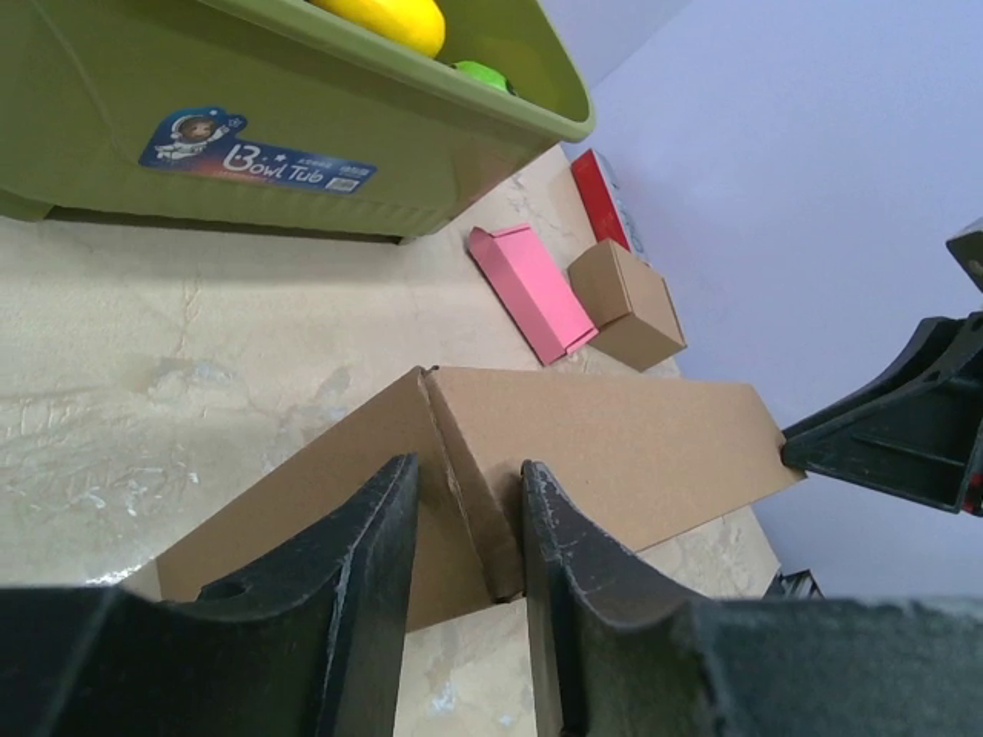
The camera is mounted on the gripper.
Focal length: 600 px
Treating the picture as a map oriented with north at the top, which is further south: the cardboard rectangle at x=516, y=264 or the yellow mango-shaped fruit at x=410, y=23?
the cardboard rectangle
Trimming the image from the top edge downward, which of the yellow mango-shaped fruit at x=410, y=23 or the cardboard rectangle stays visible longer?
the cardboard rectangle
